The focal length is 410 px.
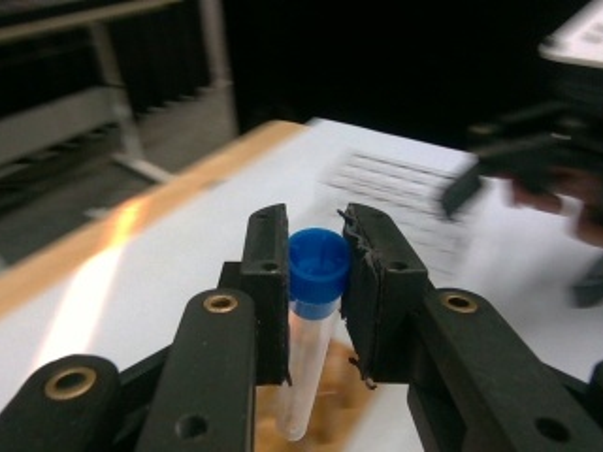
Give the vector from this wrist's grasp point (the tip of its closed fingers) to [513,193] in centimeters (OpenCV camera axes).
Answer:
(14.3, -3.0, 17.6)

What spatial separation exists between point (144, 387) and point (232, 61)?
165.6 cm

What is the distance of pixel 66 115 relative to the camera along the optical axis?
63.28 inches

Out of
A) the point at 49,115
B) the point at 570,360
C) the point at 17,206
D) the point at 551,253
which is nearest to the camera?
the point at 570,360

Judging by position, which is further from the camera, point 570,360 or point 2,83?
point 2,83

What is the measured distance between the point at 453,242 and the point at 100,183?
1.796 meters

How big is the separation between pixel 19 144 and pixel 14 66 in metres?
0.510

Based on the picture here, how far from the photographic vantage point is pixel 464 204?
0.291 meters

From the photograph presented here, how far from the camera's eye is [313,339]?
0.341 feet

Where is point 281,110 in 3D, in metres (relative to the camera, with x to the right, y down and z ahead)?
(-0.077, -0.442, 1.561)

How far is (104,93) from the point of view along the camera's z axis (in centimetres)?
167.4

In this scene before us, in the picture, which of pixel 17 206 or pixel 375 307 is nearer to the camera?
pixel 375 307

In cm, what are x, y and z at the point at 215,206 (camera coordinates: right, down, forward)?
(-11.3, -2.6, 53.1)

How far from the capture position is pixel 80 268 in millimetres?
438

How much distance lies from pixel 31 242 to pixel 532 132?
1.707 metres

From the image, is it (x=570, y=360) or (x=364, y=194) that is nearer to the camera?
(x=570, y=360)

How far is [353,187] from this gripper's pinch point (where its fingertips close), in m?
0.325

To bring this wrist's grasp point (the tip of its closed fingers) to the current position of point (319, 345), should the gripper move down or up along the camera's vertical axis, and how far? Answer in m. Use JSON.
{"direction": "down", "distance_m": 0.024}

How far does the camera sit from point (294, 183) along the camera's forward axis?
0.571m

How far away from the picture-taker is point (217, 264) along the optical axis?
0.440 m

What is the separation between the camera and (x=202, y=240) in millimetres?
474

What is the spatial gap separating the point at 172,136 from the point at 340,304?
2.260 m

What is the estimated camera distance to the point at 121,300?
1.312 feet

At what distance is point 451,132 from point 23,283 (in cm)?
102.0

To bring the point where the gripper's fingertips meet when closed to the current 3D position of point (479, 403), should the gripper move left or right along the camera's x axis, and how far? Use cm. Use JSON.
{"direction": "right", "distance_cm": 2.0}

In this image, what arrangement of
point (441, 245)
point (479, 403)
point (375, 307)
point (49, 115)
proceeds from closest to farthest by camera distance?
point (479, 403) < point (375, 307) < point (441, 245) < point (49, 115)

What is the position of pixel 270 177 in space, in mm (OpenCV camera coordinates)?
(-45, -68, 583)
